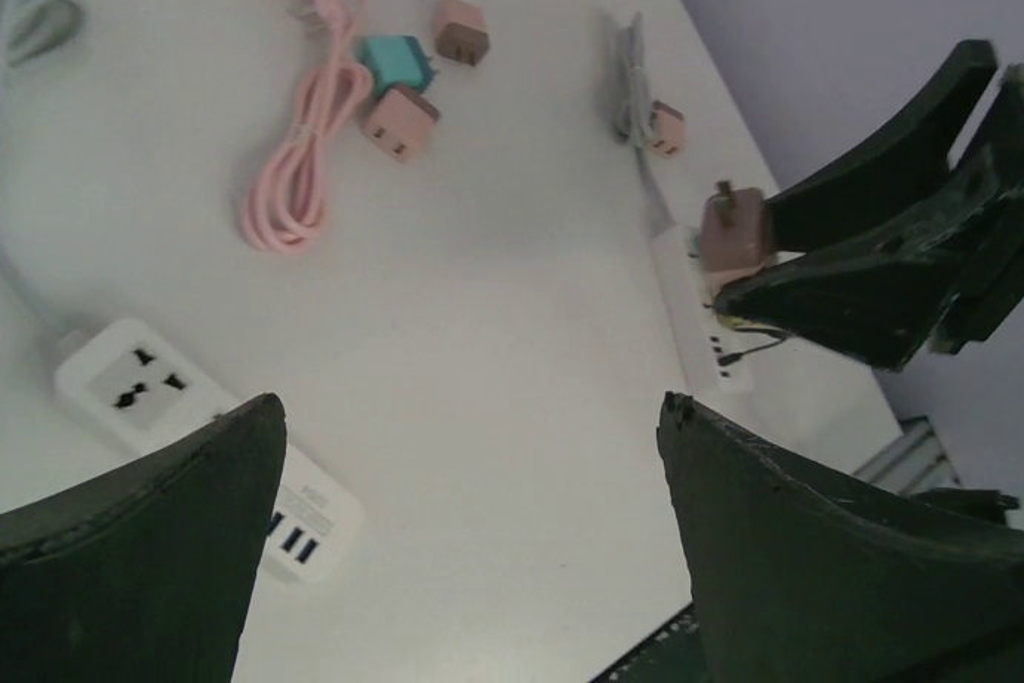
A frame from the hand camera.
Compared to the plug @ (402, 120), does the power strip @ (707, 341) lie to the left or the right in this wrist-camera image?

Right

Does the plug need to move down or up in the image so that it reaches the power strip?

Down

Do you think the plug is narrow enough for the gripper fingers if they open to 3 in? Yes or no?

Yes

